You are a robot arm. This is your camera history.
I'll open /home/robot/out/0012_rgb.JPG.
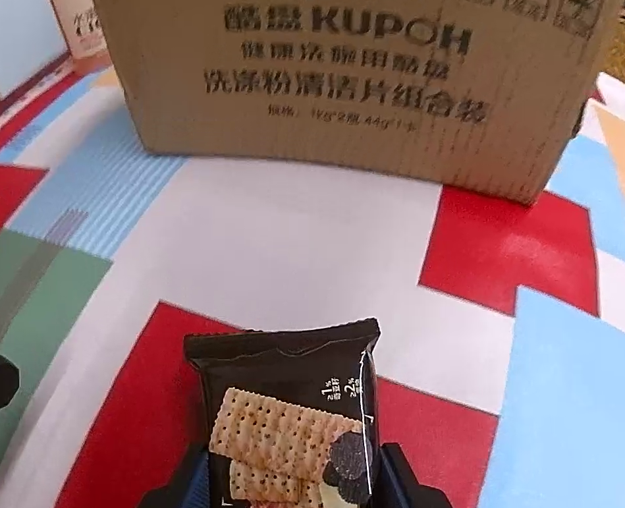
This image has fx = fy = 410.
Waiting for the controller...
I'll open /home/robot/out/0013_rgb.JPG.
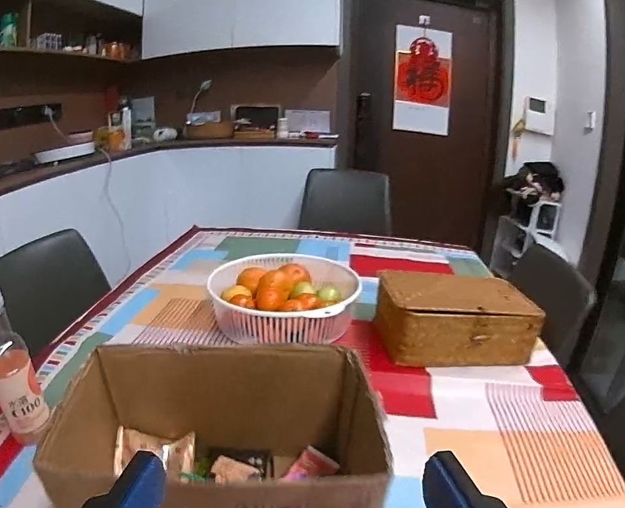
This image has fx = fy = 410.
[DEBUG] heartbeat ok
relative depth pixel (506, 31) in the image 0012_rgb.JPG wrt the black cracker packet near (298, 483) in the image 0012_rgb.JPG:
0.038 metres
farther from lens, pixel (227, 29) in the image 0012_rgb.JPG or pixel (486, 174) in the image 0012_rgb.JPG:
Pixel (486, 174) in the image 0012_rgb.JPG
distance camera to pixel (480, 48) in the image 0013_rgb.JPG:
2.141 metres
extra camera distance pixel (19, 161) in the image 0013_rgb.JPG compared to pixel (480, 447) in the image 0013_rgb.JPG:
0.912 metres
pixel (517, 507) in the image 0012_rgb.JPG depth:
0.115 metres
